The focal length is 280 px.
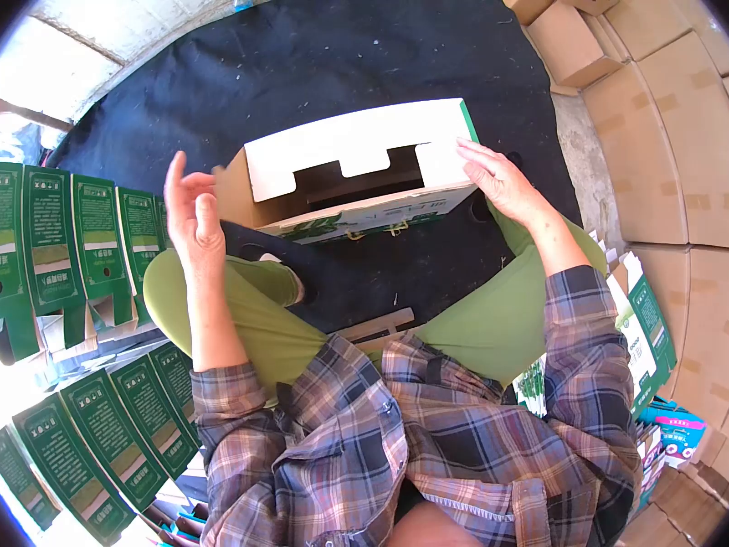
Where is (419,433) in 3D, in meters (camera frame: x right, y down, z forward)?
(0.046, 0.137, 0.207)

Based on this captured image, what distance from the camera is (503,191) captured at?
29.1cm

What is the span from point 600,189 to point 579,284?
2.544 ft

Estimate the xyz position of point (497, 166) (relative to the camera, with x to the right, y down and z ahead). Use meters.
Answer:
(0.162, -0.130, 0.297)

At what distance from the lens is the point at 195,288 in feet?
0.850

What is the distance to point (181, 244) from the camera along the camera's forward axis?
239mm

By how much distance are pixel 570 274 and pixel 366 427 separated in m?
0.279

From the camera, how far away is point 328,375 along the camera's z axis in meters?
0.391

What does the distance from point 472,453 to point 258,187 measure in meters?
0.427

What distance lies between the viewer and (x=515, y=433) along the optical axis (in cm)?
20.1

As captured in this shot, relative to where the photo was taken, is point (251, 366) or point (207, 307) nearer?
point (207, 307)

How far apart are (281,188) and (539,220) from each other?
34.7 cm

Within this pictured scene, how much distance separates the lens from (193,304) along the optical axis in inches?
10.50

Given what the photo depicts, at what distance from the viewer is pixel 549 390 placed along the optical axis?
0.265m

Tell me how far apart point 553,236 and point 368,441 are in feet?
0.967

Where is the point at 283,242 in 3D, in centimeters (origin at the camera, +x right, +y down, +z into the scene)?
(-21.4, -8.3, 71.5)

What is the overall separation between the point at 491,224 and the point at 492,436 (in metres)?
0.583

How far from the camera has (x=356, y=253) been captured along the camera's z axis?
0.711 m

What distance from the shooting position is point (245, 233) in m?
0.703
